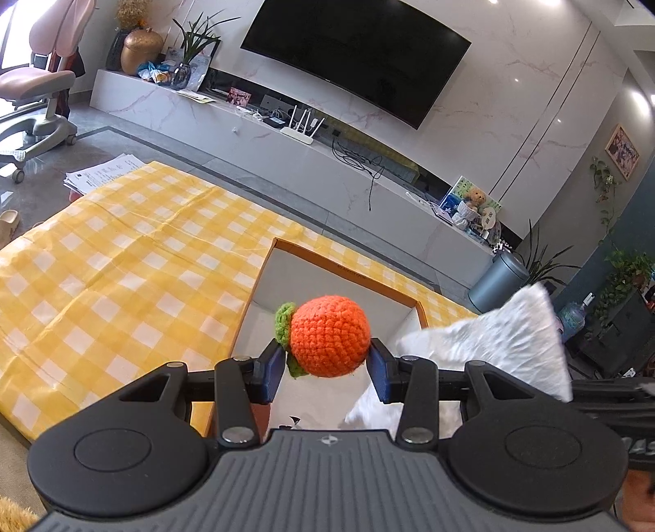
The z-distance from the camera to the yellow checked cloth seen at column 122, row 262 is 34.5 cm.
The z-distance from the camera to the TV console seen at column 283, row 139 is 158.0 cm.
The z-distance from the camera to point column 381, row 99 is 152.6 cm.
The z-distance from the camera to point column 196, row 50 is 138.0 cm.
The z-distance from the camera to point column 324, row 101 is 165.5 cm.
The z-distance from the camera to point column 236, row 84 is 163.4 cm.
